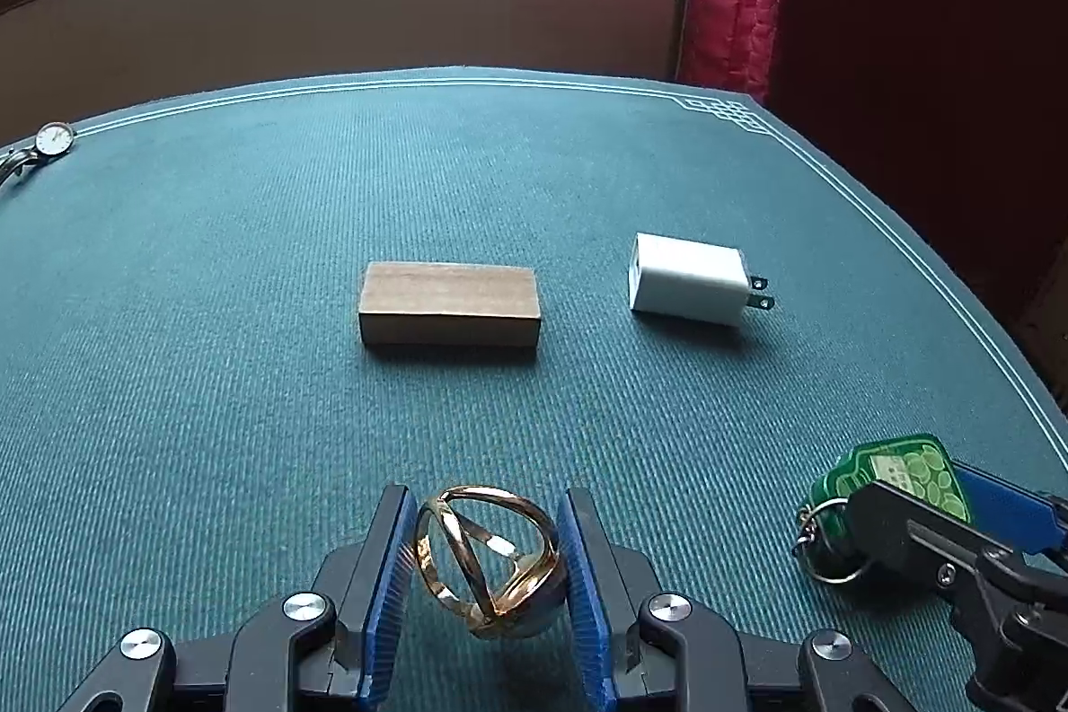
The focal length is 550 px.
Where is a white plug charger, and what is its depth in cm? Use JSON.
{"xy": [688, 279], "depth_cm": 18.8}
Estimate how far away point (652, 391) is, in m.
0.176
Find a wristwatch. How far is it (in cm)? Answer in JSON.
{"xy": [33, 151], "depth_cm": 27.4}
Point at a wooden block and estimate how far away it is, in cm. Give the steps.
Pixel: (447, 302)
Opposite edges: (357, 306), (539, 306)
Size in pixels = 539 − 357 = 182 px
True size ≈ 5.9 cm
Distance from the camera = focal length × true size / size in pixels = 550 × 5.9 / 182 = 17.8 cm
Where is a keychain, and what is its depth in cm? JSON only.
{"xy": [901, 471], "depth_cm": 12.8}
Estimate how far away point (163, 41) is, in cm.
49.2
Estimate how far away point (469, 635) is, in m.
0.118
